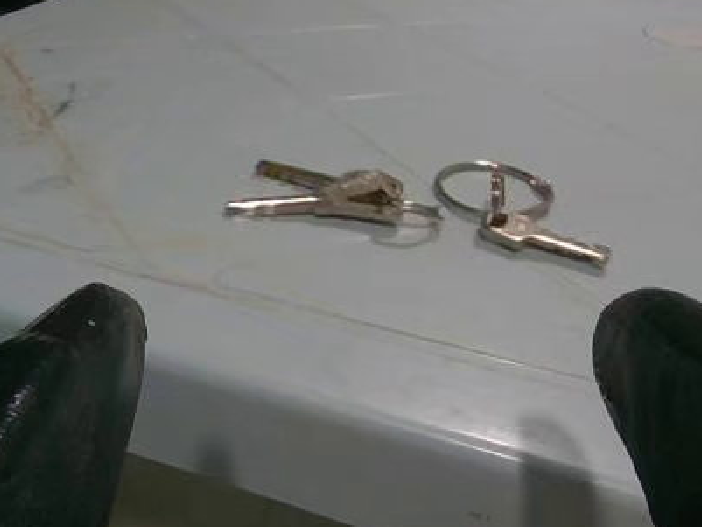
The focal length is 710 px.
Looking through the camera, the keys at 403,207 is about 24 cm away.
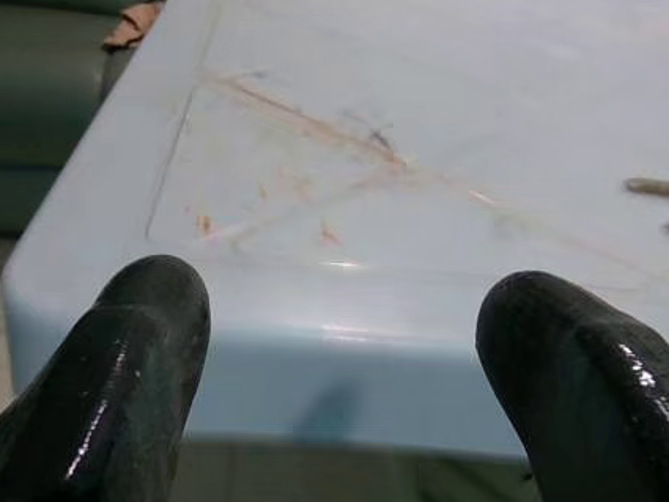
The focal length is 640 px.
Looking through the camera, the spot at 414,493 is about 96 cm away.
